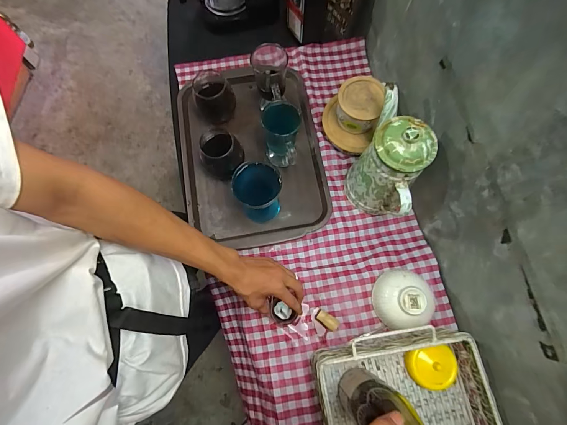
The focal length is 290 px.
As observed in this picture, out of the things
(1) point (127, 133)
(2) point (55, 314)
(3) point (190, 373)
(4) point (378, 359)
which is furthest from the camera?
(1) point (127, 133)

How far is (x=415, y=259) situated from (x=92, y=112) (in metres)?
1.60

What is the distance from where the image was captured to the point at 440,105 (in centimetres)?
49.3

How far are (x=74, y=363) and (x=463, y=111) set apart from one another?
57.8 cm

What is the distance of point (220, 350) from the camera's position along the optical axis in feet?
3.98

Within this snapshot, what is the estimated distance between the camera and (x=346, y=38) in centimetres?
72.8

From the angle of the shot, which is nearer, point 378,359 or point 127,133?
point 378,359

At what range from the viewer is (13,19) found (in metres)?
1.48

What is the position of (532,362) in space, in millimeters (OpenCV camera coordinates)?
(326, 197, 382)

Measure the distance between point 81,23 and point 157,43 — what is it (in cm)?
39.6

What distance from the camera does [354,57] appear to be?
737 millimetres

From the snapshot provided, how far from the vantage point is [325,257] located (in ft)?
1.97

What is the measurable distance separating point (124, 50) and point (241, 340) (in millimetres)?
1622

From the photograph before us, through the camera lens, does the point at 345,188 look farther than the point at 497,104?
Yes

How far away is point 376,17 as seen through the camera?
2.148 feet

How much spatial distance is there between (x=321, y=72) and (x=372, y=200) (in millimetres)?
366

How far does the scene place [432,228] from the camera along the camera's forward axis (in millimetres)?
571

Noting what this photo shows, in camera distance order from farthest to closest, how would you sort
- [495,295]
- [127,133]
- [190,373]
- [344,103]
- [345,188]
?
1. [127,133]
2. [190,373]
3. [345,188]
4. [344,103]
5. [495,295]

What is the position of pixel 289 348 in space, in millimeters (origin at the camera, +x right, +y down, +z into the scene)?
(11, 247, 528)

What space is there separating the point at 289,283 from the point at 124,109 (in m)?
1.42

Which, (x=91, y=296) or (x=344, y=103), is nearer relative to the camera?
(x=91, y=296)

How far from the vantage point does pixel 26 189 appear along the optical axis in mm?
259

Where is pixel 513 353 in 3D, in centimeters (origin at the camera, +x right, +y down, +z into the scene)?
(32.7, 20.0, 41.4)
